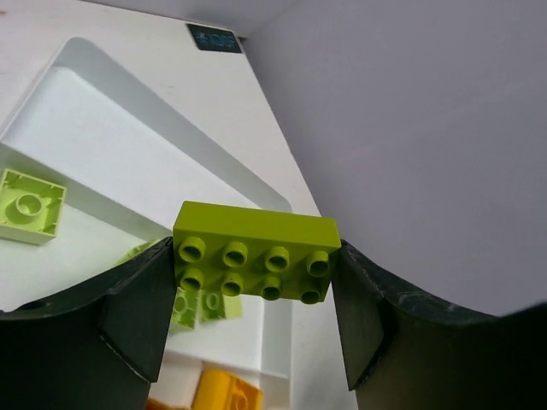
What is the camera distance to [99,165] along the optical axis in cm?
24.6

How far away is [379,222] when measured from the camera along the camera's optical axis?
0.554 metres

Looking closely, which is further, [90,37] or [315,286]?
[90,37]

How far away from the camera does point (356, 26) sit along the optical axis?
1.549 ft

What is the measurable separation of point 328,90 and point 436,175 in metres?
0.207

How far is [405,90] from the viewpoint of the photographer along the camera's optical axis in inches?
18.62

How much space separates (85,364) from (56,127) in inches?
8.21

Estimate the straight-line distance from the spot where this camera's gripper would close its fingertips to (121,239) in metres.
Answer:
0.136

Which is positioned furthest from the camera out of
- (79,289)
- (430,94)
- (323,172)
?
(323,172)

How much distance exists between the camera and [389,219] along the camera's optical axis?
21.46 inches

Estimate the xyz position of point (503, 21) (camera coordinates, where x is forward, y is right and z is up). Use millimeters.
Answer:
(403, 288, 227)

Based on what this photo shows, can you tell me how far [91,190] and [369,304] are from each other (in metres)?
0.182

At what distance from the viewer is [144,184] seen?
10.75 inches

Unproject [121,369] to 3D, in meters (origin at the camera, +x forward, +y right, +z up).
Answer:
(0.088, -0.039, -0.043)

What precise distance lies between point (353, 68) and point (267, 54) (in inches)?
5.54

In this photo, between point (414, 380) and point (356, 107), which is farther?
point (356, 107)

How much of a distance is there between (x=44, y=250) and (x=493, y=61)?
520 millimetres

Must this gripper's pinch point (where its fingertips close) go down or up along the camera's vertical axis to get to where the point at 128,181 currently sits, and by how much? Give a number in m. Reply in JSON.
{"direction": "up", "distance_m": 0.038}

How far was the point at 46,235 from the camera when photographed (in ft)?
0.609

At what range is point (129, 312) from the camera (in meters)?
0.092

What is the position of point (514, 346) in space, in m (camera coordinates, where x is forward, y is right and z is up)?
(0.040, 0.030, -0.017)

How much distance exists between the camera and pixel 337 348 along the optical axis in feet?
1.449

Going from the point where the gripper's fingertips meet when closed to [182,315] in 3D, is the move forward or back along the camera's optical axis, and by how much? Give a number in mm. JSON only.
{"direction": "forward", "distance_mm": 89}

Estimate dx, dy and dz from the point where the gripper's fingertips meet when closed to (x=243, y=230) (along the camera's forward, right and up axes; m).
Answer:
(-0.025, -0.003, 0.009)

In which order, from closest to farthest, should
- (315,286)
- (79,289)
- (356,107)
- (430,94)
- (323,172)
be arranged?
1. (79,289)
2. (315,286)
3. (430,94)
4. (356,107)
5. (323,172)

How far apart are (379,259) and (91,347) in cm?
55.5

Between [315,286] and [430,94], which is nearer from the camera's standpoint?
[315,286]
